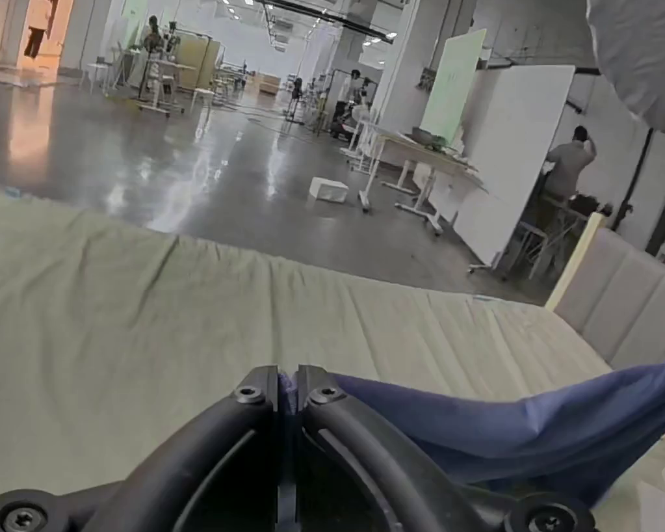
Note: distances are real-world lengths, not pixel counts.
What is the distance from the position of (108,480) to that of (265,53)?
745.1 cm

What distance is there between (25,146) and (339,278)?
2.813m

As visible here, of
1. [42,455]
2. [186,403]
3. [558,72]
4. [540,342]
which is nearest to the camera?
[42,455]

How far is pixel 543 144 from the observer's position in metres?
2.428

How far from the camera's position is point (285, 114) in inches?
260.23

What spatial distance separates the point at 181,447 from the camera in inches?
2.71

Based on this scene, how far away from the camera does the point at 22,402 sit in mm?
331

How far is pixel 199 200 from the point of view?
2.375 m

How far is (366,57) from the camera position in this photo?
21.816 feet

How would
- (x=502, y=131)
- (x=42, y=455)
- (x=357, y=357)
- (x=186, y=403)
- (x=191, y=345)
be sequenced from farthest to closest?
(x=502, y=131) → (x=357, y=357) → (x=191, y=345) → (x=186, y=403) → (x=42, y=455)

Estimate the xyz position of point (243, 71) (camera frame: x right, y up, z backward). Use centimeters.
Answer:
(-160.9, 358.4, -605.7)

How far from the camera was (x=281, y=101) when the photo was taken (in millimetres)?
6597

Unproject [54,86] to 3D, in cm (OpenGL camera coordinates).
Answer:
(-417.2, 259.3, -402.7)

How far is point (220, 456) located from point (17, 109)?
4.605 meters

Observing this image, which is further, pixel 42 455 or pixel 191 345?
pixel 191 345

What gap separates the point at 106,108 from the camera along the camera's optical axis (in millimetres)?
3888

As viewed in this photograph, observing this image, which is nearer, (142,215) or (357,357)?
(357,357)

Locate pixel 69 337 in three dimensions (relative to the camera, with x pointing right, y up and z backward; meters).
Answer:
(-0.385, -0.122, -0.457)

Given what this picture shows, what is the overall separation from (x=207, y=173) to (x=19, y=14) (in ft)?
18.943

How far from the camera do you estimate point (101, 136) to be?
9.520 feet

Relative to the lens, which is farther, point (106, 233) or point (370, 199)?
point (370, 199)

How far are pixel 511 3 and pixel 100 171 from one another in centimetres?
723.2

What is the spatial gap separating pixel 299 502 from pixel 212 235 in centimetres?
203.4
